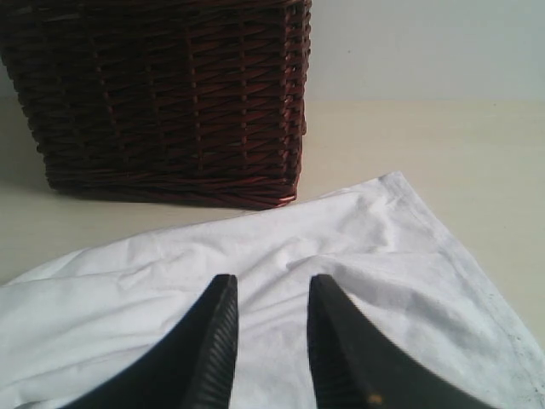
The separation between the fingertips and the shirt at pixel (x=341, y=247) measures 28cm.
